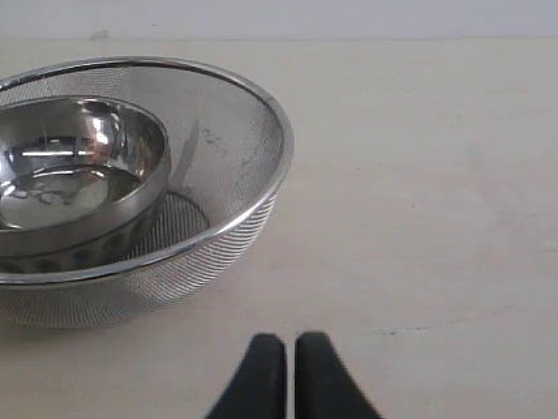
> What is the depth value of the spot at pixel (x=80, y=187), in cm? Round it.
Approx. 39 cm
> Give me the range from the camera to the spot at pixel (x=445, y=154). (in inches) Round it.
Approx. 19 in
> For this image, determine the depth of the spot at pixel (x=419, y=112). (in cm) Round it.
Approx. 53 cm
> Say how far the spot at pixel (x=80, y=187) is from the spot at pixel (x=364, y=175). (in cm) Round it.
Approx. 19 cm
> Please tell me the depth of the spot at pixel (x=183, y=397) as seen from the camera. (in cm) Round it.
Approx. 32 cm
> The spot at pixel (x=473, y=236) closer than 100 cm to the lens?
Yes
